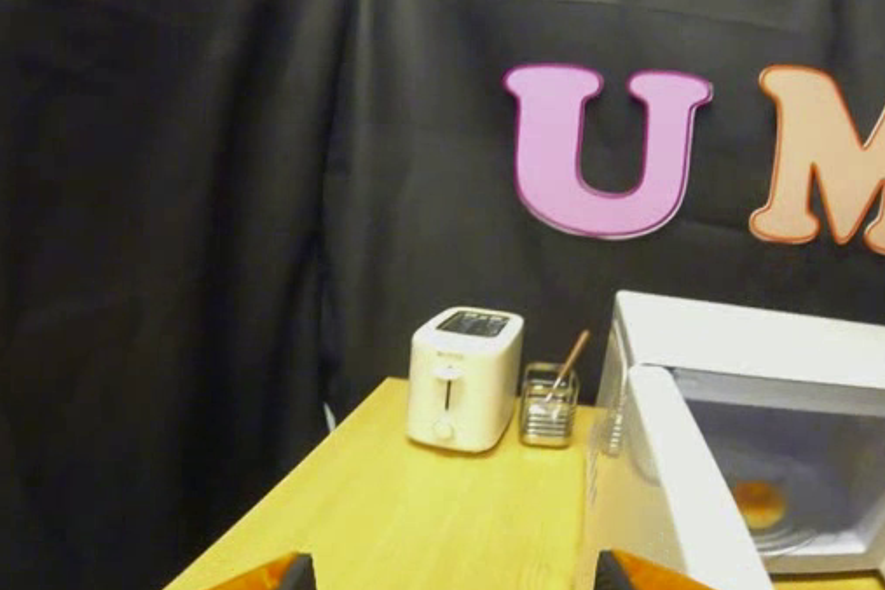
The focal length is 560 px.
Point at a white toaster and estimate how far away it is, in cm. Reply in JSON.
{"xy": [463, 377], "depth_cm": 64.4}
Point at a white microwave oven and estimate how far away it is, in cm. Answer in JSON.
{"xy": [823, 377], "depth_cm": 36.2}
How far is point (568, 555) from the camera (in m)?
0.488
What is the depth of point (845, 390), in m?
0.355
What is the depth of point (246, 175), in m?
0.733
